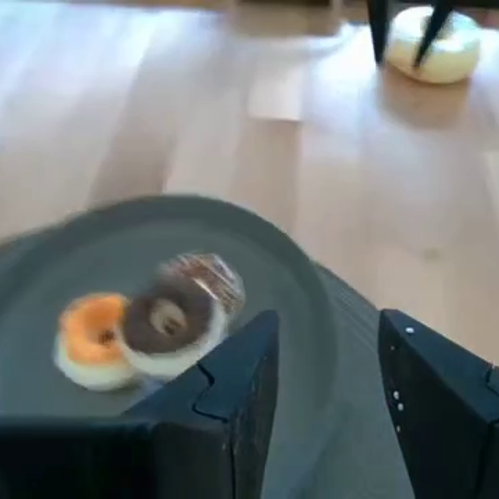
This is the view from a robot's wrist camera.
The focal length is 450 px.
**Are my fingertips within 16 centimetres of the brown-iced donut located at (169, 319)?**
yes

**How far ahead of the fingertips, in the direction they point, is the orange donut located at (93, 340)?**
9.9 centimetres

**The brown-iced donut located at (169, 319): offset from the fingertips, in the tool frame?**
left by 6.7 centimetres; down by 4.5 centimetres; forward by 9.1 centimetres

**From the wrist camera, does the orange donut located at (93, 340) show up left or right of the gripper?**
left

